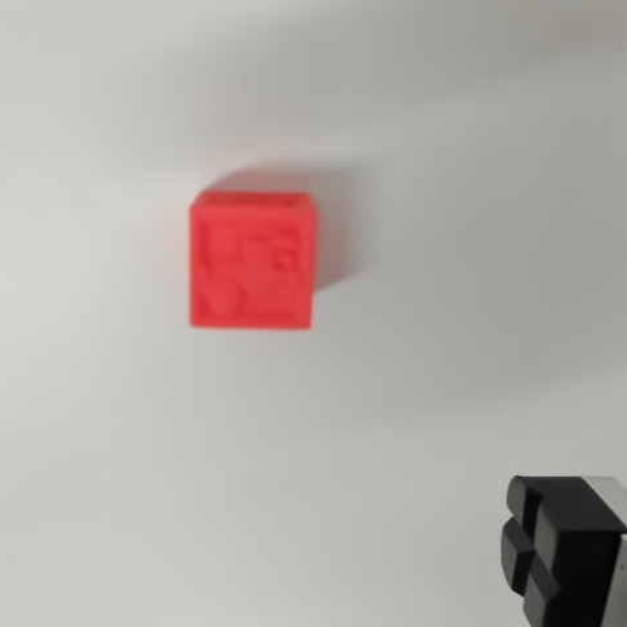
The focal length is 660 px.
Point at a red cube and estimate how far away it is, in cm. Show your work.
Position in the image: (254, 241)
Opposite edges: (254, 193), (254, 327)
Apparent size = 327 - 193 = 134 px
Actual size ~ 6.2 cm
Depth = focal length * actual size / apparent size = 660 * 6.2 / 134 = 30.5 cm
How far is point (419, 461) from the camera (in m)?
0.37
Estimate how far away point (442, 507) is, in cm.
37.4
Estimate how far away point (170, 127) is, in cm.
31.6
